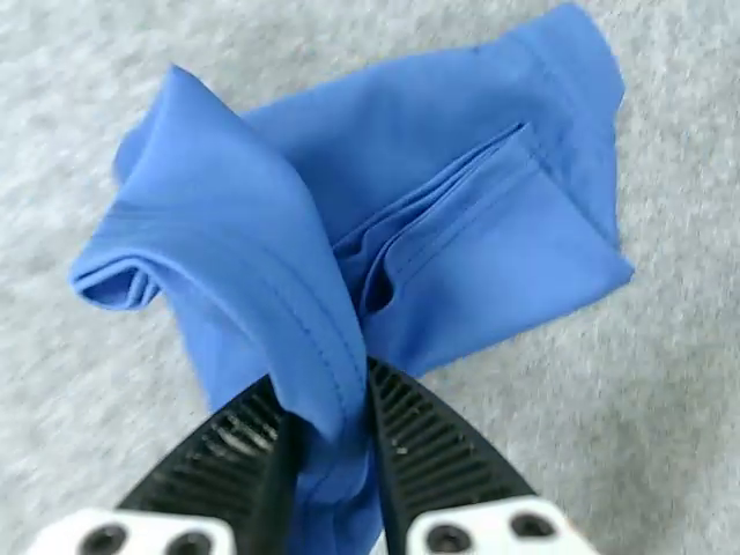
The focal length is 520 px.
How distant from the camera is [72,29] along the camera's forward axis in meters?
0.207

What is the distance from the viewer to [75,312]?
21.3 cm

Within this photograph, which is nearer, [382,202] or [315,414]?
[315,414]

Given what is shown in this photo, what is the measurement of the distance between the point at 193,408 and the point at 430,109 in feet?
0.518

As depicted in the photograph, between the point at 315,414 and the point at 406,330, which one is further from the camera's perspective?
the point at 406,330

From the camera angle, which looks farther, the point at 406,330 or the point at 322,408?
the point at 406,330

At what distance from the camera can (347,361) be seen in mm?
120

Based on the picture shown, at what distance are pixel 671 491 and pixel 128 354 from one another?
0.851 ft

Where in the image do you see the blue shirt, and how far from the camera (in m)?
[463, 231], 0.217 m

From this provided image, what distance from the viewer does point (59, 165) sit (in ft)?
0.686

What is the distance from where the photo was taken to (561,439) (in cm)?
24.6

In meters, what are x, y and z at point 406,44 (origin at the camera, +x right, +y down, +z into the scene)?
(0.021, -0.098, 0.226)

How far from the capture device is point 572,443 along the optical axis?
247 millimetres

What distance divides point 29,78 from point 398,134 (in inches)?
5.76

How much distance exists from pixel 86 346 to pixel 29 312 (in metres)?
0.025

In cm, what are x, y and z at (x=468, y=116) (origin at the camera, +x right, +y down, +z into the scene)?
(4.5, -6.4, 21.5)

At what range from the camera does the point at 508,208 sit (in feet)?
0.719

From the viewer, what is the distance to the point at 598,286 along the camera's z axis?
224mm
